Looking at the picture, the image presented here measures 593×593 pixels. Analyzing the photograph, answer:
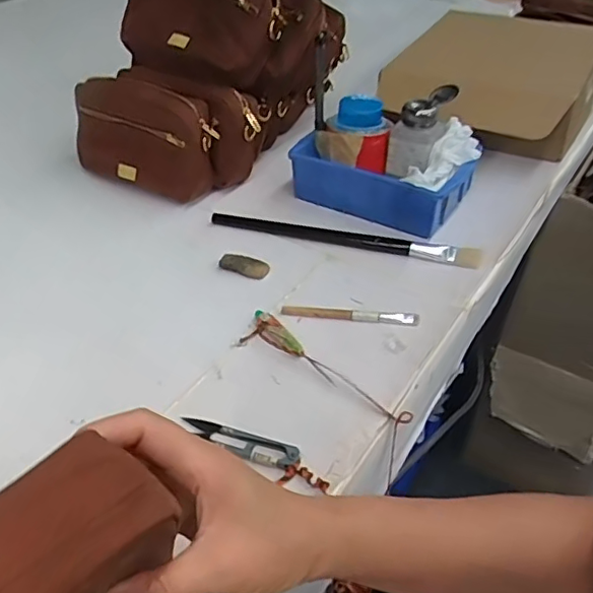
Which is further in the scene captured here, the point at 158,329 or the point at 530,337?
the point at 530,337

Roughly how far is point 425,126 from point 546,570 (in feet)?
1.615

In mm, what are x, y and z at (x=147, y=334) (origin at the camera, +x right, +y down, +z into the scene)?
(-141, 36, 564)

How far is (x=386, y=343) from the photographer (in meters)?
0.543

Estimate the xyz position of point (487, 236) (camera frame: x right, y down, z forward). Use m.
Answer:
(0.290, -0.091, 0.898)

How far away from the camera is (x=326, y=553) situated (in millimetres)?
297

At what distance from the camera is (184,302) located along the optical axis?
592mm

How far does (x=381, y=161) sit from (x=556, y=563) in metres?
0.480

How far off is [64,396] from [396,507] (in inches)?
12.05

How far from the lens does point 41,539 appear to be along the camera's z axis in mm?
203

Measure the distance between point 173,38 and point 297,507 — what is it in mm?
640

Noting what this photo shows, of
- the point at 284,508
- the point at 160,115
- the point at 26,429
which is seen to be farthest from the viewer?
the point at 160,115

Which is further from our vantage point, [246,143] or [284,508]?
[246,143]

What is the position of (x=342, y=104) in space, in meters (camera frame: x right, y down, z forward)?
(0.056, -0.234, 0.721)

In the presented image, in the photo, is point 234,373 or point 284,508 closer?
point 284,508

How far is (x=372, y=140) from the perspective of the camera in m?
0.689

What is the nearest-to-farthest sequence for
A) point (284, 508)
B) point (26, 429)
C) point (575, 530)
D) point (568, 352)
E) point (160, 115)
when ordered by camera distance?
point (284, 508), point (575, 530), point (26, 429), point (160, 115), point (568, 352)

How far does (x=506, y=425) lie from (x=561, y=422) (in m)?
0.097

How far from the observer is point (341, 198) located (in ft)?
2.308

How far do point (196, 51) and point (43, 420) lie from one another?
0.466 m

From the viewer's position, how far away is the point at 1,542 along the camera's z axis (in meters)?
0.199

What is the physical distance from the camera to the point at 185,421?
48.2cm

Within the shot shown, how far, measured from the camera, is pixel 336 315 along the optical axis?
22.41 inches
